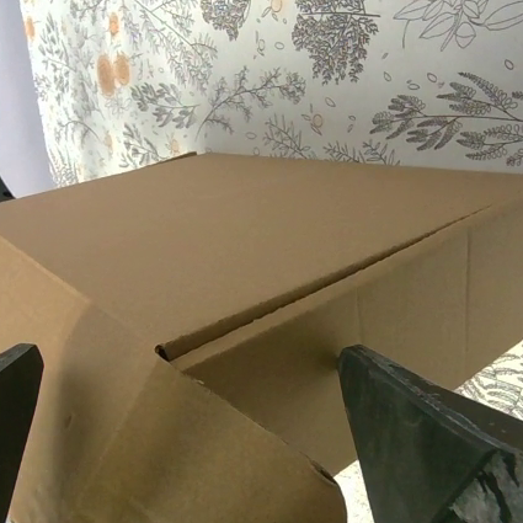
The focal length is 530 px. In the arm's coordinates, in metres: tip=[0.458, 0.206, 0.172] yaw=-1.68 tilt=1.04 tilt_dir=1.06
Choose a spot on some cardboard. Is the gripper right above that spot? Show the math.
Cardboard: pixel (190, 275)
Where the gripper would land: (190, 349)
Error right in the picture ≈ -0.016 m
Error up in the picture ≈ 0.012 m
Picture right, in the arm's axes = (cos(yaw), sin(yaw)) = (cos(-1.68), sin(-1.68)) = (-0.109, -0.994)
Picture up, in the arm's axes = (-sin(yaw), cos(yaw)) = (0.994, -0.109)
Move = error right × picture right + error up × picture up = -0.016 × (-0.109, -0.994) + 0.012 × (0.994, -0.109) = (0.014, 0.015) m
Goal = tip + move = (0.458, 0.206) + (0.014, 0.015) = (0.472, 0.221) m
Length of the move = √(0.014² + 0.015²) = 0.021 m
Lined up (within 0.02 m)? 0.021 ≥ 0.02, so no
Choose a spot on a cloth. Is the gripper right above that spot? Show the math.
Cloth: pixel (473, 75)
Where the gripper would land: (190, 349)
Error right in the picture ≈ -0.037 m, ignoring height (the point only appears right of the landing spot because of the viewpoint)
Error up in the picture ≈ 0.052 m
Picture right, in the arm's axes = (cos(yaw), sin(yaw)) = (cos(-1.68), sin(-1.68)) = (-0.109, -0.994)
Picture up, in the arm's axes = (-sin(yaw), cos(yaw)) = (0.994, -0.109)
Move = error right × picture right + error up × picture up = -0.037 × (-0.109, -0.994) + 0.052 × (0.994, -0.109) = (0.056, 0.031) m
Goal = tip + move = (0.458, 0.206) + (0.056, 0.031) = (0.514, 0.237) m
Length of the move = √(0.056² + 0.031²) = 0.064 m
Lined up (within 0.02 m)? 0.064 ≥ 0.02, so no
